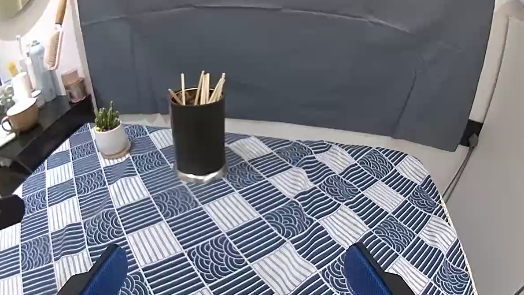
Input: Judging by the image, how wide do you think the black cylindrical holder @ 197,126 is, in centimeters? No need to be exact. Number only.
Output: 10
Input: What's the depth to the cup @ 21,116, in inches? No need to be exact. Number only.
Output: 23
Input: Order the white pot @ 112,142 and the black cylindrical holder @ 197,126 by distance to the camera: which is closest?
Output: black cylindrical holder
